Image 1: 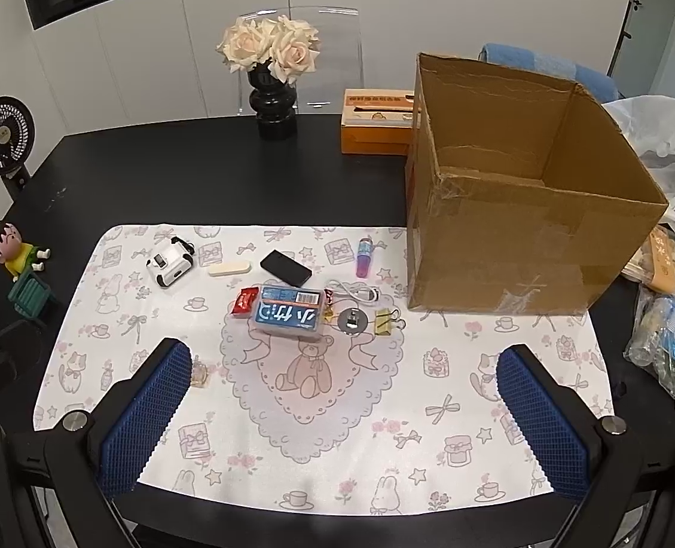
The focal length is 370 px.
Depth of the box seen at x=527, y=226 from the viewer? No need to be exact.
about 0.31 m

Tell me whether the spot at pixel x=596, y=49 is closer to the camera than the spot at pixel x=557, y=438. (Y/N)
N

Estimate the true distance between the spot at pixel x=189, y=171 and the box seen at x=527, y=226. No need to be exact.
about 0.58 m

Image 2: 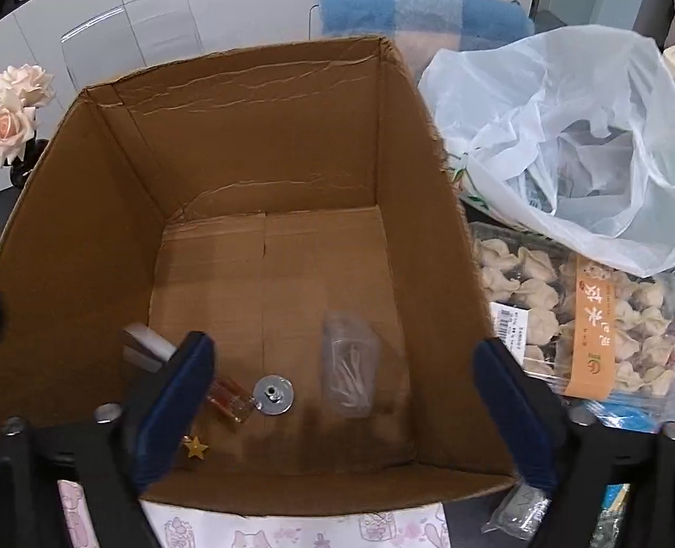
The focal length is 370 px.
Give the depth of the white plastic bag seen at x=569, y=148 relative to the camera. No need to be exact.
about 0.38 m

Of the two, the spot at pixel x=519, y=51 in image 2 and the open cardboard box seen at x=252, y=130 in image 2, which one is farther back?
the spot at pixel x=519, y=51 in image 2

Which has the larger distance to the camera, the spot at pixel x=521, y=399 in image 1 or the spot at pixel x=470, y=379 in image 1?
the spot at pixel x=470, y=379 in image 1

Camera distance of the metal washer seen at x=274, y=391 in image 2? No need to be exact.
about 0.31 m

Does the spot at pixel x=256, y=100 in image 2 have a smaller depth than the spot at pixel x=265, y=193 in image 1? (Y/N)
Y

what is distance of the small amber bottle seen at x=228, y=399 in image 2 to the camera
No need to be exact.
about 0.30 m

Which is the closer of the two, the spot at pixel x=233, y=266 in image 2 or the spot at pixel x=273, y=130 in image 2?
the spot at pixel x=273, y=130 in image 2

